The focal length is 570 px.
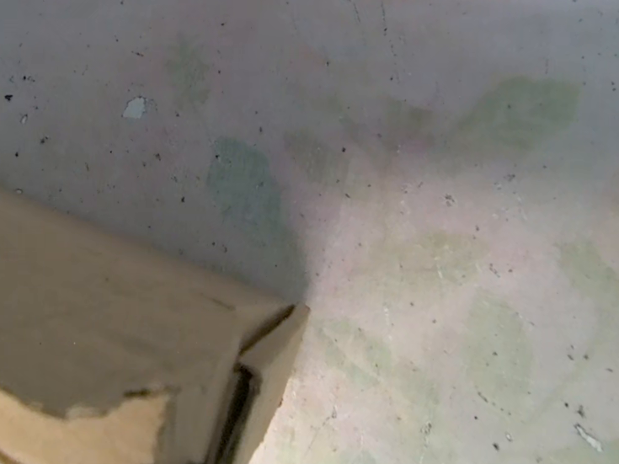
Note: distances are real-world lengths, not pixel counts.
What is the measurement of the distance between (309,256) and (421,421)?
77mm

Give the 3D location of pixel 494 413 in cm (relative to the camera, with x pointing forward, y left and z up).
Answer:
(26.7, -7.0, -6.8)

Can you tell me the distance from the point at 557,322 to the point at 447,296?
4.1cm

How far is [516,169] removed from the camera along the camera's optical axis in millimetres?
267

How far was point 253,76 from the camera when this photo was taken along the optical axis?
0.872 feet

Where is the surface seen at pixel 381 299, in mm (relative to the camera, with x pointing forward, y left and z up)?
(266, -28, -26)

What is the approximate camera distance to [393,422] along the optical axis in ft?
0.875

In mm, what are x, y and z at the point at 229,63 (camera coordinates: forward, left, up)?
(266, 38, 75)

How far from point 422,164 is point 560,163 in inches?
2.08

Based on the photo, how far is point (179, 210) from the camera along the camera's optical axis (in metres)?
0.266

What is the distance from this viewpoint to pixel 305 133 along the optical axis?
266 mm

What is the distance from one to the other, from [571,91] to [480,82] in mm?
34

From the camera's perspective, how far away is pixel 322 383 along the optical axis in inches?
10.48

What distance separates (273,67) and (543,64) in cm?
11.2

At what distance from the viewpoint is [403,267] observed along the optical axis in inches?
10.49

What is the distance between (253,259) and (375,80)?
0.094 m

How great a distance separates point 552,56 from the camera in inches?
10.50

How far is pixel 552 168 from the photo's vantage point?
0.876 ft
